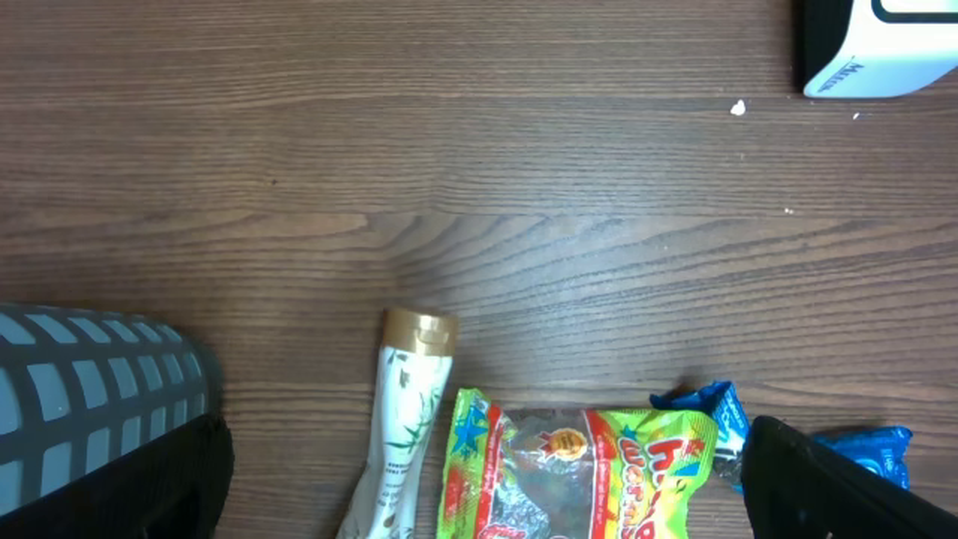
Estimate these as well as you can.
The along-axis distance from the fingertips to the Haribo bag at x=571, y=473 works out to 14.7 centimetres.
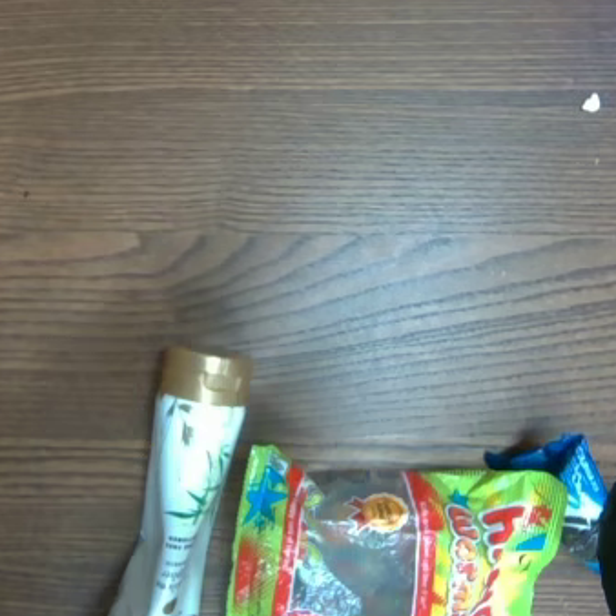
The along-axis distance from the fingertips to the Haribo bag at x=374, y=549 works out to 14.8 centimetres.
